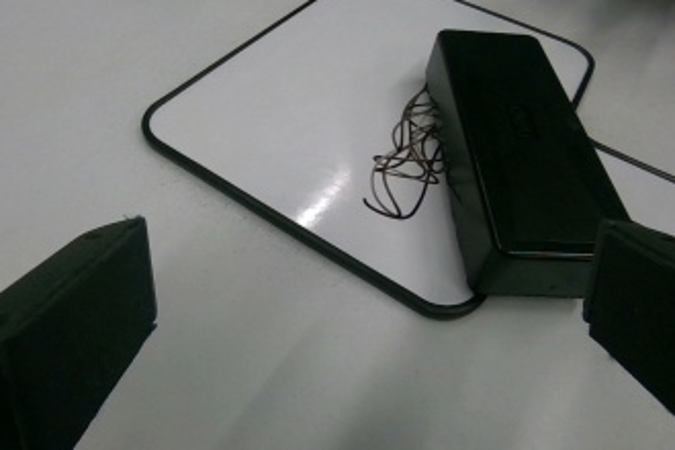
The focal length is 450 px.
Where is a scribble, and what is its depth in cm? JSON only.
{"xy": [412, 162], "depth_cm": 19.3}
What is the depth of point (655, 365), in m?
0.07
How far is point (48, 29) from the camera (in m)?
0.24
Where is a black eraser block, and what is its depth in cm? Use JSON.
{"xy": [532, 191], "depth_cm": 14.6}
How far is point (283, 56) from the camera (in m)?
0.23
